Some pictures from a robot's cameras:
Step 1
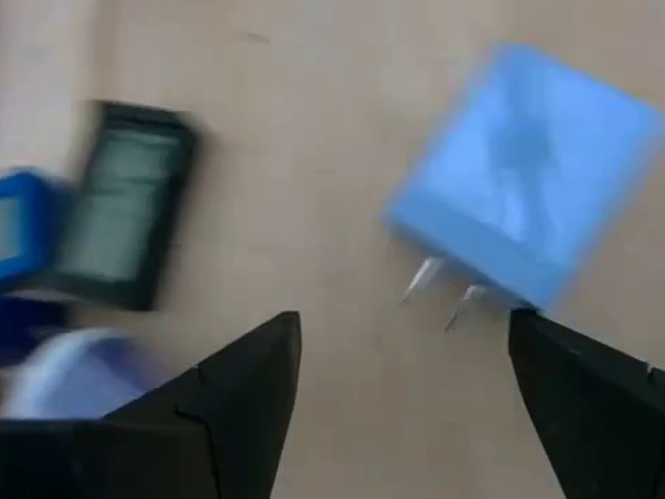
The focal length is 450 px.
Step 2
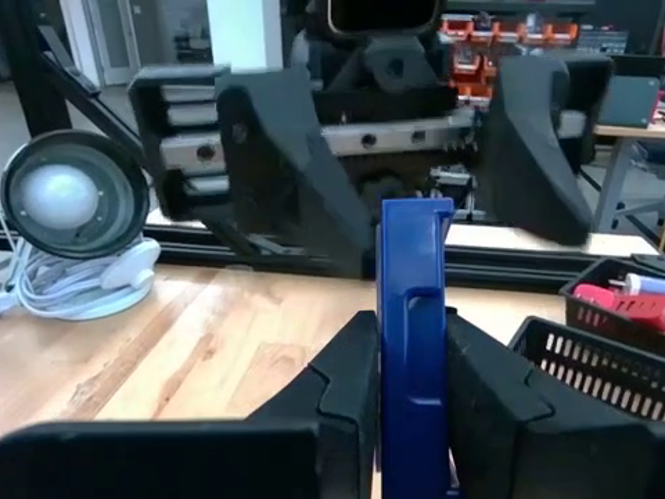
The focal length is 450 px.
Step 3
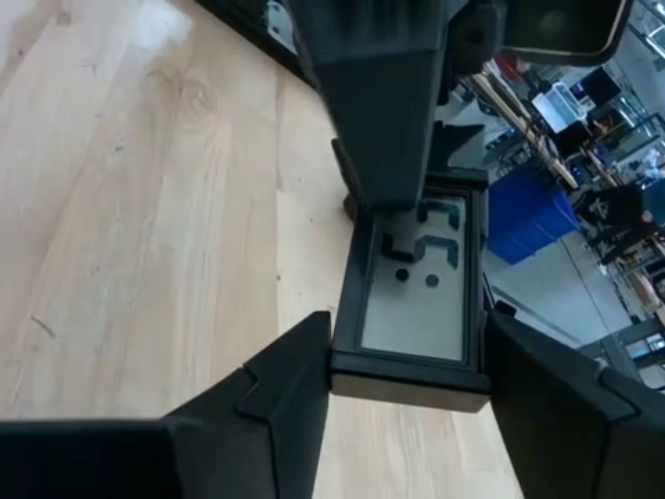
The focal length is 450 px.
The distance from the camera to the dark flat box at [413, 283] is 10.4 cm.
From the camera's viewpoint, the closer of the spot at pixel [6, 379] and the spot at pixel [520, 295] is the spot at pixel [6, 379].
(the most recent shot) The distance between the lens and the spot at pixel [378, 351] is 9.4 cm.
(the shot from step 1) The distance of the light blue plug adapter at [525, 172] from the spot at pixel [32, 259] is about 14.4 cm.
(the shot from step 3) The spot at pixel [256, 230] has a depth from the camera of 34.4 cm.
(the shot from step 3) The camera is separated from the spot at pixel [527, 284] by 342.7 cm.
